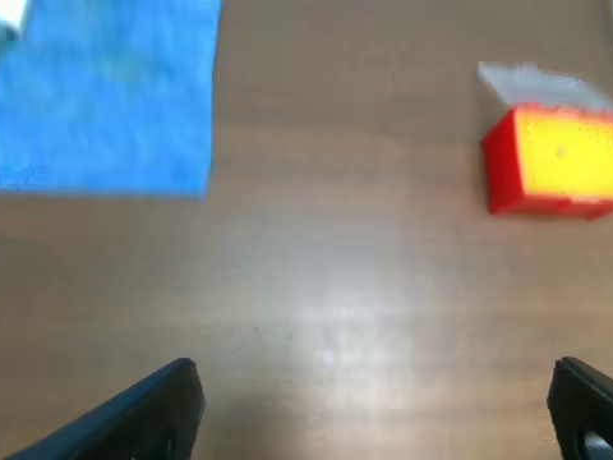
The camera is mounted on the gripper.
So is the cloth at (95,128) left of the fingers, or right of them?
left
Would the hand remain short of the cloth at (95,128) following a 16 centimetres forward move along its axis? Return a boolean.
true
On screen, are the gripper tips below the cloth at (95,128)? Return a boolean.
true
